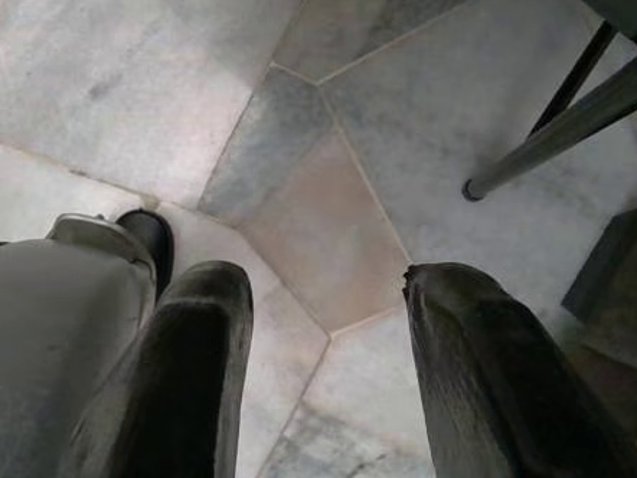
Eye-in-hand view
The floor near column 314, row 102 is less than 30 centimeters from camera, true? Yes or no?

no

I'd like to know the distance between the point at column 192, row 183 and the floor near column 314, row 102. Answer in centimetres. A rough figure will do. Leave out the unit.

16

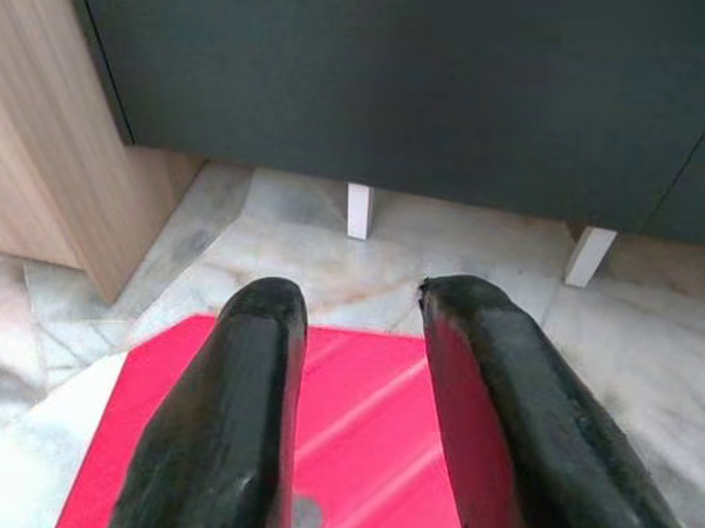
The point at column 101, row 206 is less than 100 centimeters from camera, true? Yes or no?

yes

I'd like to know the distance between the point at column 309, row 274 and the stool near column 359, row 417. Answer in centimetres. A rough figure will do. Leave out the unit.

66

